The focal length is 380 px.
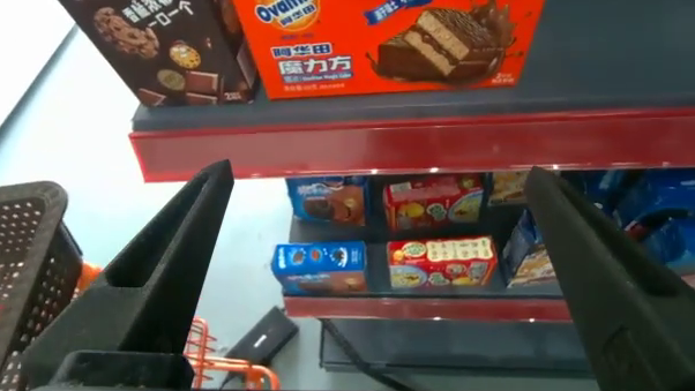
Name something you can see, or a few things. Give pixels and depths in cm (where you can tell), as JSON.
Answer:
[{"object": "red shelf lip", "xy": [441, 142], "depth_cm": 26.2}, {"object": "black mesh basket", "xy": [21, 263]}]

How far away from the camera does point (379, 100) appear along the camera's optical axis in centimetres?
26.5

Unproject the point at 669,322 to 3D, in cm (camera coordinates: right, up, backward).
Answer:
(6.2, -2.4, -7.2)

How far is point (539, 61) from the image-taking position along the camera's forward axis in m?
0.264

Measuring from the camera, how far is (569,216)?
0.101 m

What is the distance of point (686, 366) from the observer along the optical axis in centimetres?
6.5

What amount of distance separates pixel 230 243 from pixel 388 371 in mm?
655

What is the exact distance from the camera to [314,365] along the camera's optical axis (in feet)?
3.335

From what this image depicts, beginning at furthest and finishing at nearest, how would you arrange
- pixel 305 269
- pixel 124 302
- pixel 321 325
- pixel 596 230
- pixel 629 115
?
pixel 321 325
pixel 305 269
pixel 629 115
pixel 596 230
pixel 124 302

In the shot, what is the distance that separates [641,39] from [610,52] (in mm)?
27

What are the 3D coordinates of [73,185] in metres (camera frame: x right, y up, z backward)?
(-1.080, 0.041, -1.487)

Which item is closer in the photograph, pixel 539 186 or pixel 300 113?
pixel 539 186

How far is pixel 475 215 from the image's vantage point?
615 mm

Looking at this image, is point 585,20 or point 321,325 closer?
point 585,20

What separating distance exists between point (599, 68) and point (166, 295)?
29.1 centimetres

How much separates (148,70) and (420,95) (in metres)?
0.189

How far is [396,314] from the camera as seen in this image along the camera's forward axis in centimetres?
61.7

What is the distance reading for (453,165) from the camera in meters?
0.271
